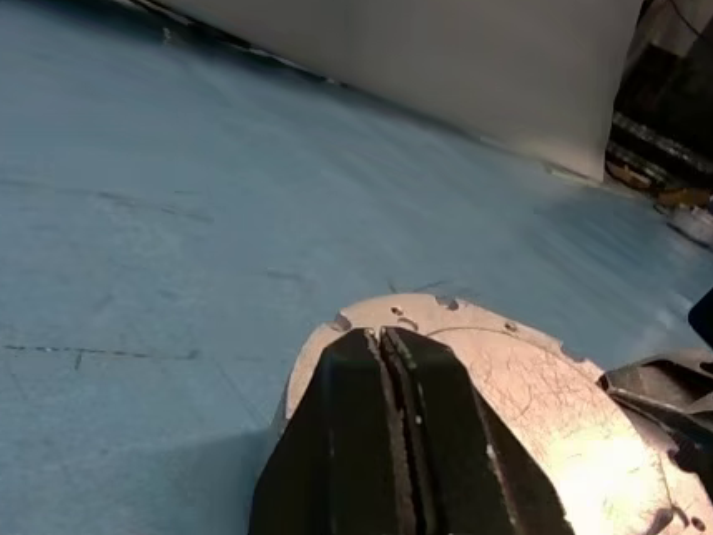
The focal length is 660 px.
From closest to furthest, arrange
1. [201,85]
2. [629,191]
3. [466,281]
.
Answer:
[466,281], [201,85], [629,191]

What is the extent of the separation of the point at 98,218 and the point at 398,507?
0.18 metres

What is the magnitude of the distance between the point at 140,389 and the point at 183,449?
2.0 centimetres

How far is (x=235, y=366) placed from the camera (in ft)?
0.57

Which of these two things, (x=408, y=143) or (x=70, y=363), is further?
(x=408, y=143)

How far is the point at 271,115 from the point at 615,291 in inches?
10.69

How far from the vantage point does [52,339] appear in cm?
14.8

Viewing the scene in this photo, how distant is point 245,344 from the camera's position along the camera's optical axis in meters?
0.19

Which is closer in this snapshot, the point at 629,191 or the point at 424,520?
the point at 424,520

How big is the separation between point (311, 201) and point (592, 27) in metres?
0.74

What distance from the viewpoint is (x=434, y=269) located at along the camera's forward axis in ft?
1.08

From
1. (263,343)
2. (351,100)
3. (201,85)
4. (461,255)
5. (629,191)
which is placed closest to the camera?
(263,343)

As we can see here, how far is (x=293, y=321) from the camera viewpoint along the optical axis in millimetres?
214

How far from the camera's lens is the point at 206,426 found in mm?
149

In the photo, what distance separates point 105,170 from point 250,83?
10.82 inches

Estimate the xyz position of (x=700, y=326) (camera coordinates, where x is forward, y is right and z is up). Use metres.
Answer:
(0.228, 0.118, -0.021)

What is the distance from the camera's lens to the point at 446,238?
15.27 inches

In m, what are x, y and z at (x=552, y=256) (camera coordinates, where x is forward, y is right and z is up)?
(0.481, 0.140, 0.007)

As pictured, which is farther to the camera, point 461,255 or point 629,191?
point 629,191

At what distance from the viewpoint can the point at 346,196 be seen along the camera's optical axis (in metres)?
0.36

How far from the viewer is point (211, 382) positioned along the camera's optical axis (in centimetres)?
16.4

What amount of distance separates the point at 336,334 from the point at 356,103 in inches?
21.45

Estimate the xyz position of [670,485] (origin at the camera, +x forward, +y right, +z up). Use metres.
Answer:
(0.128, 0.061, -0.043)
